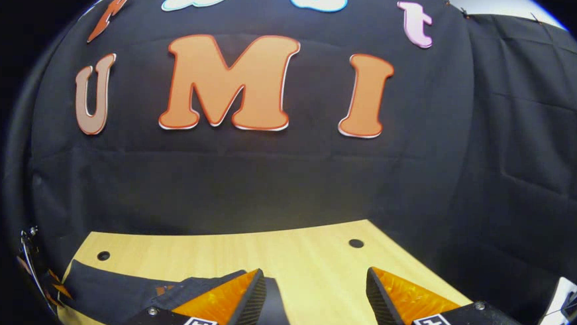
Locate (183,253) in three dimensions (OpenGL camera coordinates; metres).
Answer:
(-0.340, -0.310, -0.560)

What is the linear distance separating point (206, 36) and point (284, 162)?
0.498 metres

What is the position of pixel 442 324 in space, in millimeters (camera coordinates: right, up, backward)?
(63, -75, -46)

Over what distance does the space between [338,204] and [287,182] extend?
23.2 centimetres

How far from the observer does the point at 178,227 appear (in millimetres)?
651

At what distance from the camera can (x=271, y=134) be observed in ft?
2.007

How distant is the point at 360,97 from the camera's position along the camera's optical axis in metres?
0.626

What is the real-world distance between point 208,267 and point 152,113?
522 mm

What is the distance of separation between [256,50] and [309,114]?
0.264 meters

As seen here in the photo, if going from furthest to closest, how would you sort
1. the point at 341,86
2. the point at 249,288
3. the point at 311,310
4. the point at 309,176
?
the point at 309,176 → the point at 341,86 → the point at 311,310 → the point at 249,288

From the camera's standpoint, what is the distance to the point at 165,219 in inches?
24.73

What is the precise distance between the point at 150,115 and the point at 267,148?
379mm

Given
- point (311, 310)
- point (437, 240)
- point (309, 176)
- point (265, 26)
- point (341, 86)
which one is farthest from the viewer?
point (437, 240)

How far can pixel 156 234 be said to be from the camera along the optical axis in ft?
2.092

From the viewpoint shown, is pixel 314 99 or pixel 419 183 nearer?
pixel 314 99

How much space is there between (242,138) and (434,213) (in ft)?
2.883

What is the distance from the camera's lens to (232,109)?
1.840ft

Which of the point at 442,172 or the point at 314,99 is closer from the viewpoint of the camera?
the point at 314,99

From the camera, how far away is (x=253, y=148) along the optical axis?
24.26 inches

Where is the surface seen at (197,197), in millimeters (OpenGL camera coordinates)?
(-294, -120, -632)

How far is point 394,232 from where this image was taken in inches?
34.99

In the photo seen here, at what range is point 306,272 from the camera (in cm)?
51.6
